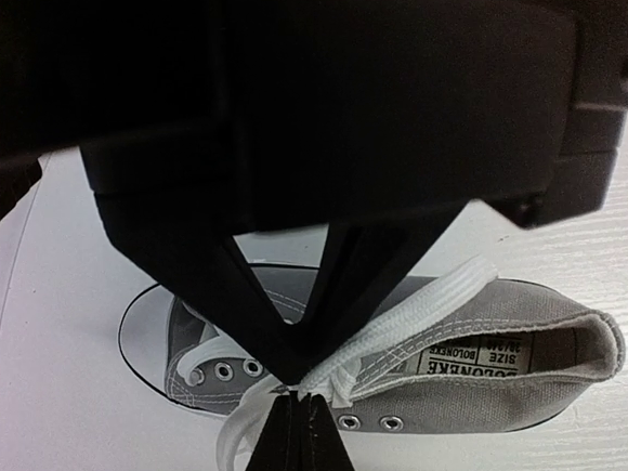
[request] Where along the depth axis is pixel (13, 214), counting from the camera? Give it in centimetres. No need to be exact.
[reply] Approximately 43 centimetres
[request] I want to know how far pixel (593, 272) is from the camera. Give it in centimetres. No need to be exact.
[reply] Approximately 15 centimetres
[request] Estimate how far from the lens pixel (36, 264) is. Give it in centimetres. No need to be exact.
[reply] Approximately 36 centimetres
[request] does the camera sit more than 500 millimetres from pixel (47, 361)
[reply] No
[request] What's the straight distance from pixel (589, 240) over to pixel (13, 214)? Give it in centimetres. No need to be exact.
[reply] Approximately 66 centimetres
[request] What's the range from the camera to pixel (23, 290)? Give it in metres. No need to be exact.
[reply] Approximately 0.35 metres
